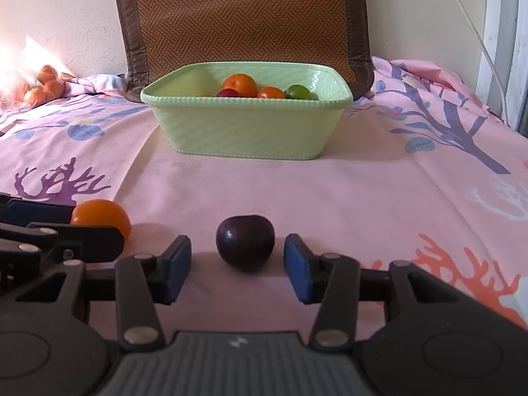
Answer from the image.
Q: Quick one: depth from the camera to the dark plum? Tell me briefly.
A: The camera is 149 millimeters from the dark plum.
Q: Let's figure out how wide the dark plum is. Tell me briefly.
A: Probably around 28 millimeters.
